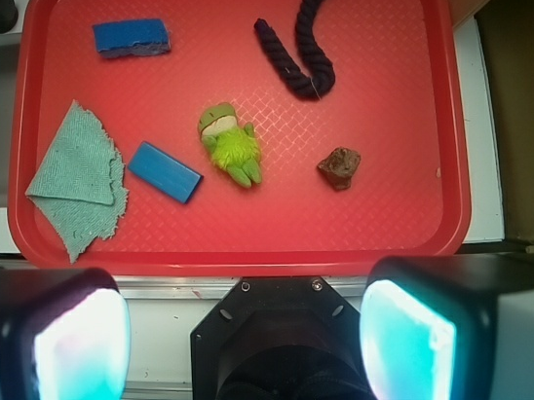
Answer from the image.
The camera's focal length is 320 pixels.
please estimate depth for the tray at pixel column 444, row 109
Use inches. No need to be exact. approximately 12 in
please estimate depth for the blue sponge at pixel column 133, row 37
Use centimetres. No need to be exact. approximately 31 cm
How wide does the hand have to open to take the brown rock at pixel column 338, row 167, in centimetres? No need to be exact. approximately 4 cm
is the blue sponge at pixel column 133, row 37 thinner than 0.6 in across no
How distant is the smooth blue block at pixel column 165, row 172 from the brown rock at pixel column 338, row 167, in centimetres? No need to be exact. approximately 16 cm
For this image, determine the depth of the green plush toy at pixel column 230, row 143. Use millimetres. approximately 281 mm
